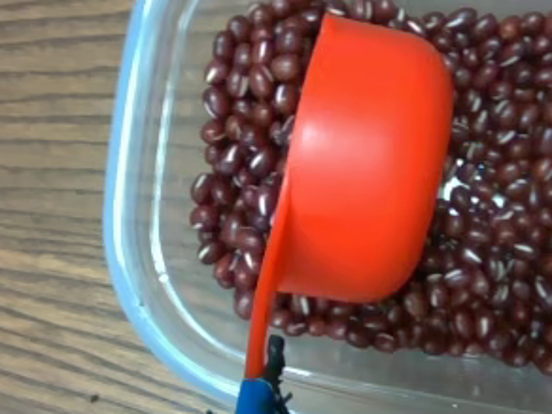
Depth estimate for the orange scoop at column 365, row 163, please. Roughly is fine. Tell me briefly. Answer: Roughly 12cm.
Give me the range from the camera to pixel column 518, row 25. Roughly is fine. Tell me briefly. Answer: It's about 16cm away.
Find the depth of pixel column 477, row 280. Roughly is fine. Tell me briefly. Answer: Close to 16cm.
